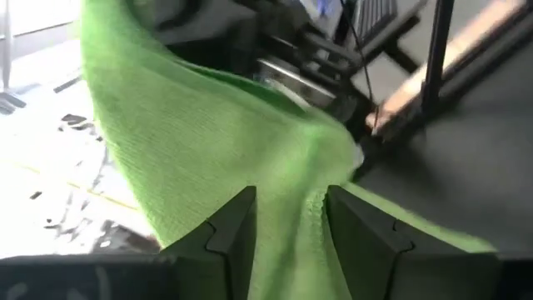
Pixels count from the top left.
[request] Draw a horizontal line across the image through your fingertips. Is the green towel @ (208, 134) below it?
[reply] no
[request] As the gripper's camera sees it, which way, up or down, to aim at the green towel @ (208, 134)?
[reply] up
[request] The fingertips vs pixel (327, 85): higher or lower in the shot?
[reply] lower
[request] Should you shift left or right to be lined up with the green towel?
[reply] left
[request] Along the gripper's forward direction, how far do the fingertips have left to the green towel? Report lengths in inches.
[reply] 0.9
